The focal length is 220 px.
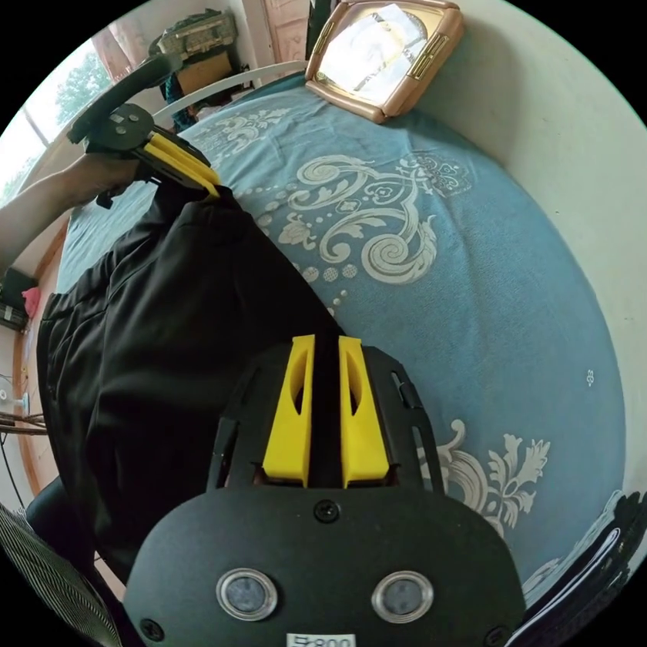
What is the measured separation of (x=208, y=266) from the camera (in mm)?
206

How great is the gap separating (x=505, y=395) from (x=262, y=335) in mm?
240

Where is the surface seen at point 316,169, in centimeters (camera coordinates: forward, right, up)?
(25.7, -1.1, 21.3)

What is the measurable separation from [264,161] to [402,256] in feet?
0.847

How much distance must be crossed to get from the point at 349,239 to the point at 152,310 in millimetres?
218

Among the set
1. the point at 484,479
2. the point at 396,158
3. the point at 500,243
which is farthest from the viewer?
the point at 396,158

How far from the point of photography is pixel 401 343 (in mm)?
180

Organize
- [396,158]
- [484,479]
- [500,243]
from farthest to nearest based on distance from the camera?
1. [396,158]
2. [500,243]
3. [484,479]

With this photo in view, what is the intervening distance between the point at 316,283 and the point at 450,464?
0.208 metres

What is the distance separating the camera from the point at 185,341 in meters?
0.180

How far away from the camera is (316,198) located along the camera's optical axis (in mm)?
239

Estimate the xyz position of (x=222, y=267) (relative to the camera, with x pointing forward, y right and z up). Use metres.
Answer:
(0.207, -0.103, 0.059)

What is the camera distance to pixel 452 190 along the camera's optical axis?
0.228 m

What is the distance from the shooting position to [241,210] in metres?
0.230

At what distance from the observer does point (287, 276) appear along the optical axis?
0.673ft

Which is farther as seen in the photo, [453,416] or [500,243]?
[500,243]

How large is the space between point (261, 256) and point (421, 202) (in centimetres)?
19.6

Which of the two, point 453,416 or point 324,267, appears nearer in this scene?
point 453,416

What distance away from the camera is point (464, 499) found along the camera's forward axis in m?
0.130

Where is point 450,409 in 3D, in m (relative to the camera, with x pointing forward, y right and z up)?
(0.158, 0.111, -0.073)

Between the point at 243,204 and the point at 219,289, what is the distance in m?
0.130

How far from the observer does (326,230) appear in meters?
0.222
